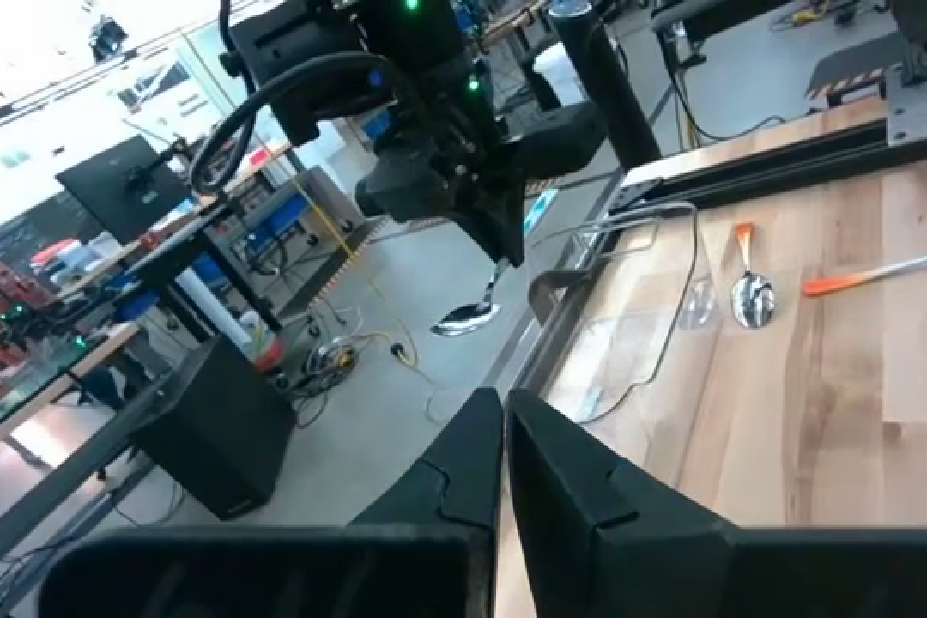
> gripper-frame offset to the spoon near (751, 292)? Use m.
Go 0.248m right, 0.091m down and 0.363m forward.
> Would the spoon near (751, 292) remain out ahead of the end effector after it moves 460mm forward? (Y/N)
N
